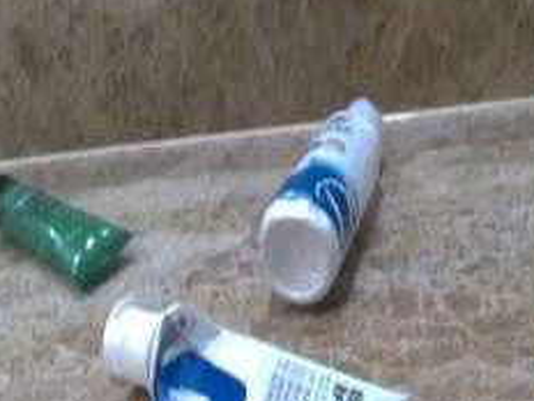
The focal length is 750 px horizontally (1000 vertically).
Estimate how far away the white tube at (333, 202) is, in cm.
36.1
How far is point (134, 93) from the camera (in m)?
0.505
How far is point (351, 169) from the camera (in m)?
0.369
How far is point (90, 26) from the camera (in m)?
0.495
